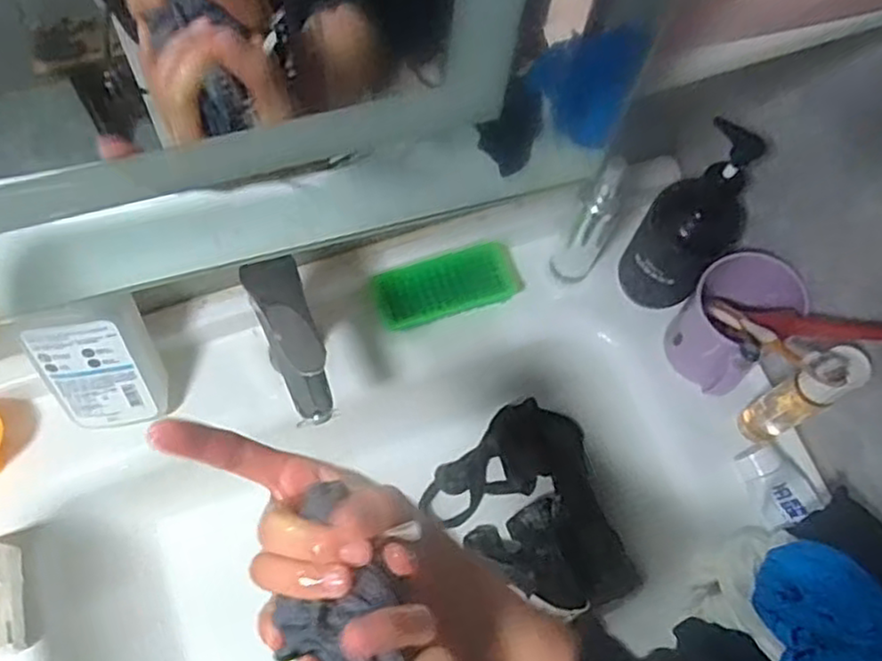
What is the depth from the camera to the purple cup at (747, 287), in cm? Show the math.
Edges: (785, 261), (677, 373)
Actual size across the line of sight ~ 13.6 cm
Size in the image = sqrt((785 - 677)**2 + (373 - 261)**2) = 156 px
Focal length ~ 690 px
Distance = focal length * actual size / size in the image = 690 * 13.6 / 156 = 60.2 cm
